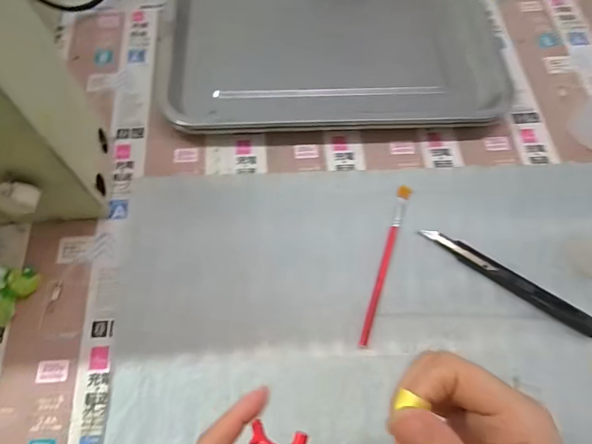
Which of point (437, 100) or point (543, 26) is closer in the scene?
point (437, 100)

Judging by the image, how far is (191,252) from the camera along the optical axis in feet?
1.060

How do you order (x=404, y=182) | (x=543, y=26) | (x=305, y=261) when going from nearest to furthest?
1. (x=305, y=261)
2. (x=404, y=182)
3. (x=543, y=26)

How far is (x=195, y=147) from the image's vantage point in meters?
0.365

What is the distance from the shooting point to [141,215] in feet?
1.088

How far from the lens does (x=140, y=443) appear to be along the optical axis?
261 mm

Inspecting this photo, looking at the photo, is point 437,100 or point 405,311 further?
point 437,100

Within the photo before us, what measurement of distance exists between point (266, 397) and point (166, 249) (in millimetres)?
168

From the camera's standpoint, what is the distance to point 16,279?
0.290 meters

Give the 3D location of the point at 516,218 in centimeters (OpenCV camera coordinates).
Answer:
(20.3, -0.3, 35.9)

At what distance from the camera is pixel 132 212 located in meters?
0.333

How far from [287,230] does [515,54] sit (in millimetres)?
337

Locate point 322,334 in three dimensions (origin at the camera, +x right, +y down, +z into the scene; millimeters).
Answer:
(21, 91, 304)

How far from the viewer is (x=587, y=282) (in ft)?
1.085

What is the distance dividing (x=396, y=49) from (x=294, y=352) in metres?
0.344

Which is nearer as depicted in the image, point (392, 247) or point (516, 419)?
point (516, 419)

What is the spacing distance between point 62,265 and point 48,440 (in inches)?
5.16

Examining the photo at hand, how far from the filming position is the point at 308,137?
1.242 feet

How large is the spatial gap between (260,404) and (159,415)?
0.114 metres

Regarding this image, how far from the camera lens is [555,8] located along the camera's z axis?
47.0 centimetres

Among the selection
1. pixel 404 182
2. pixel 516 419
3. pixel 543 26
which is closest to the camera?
pixel 516 419

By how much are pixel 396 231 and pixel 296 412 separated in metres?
0.171

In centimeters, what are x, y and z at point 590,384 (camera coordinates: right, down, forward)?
(22.1, 12.3, 29.6)
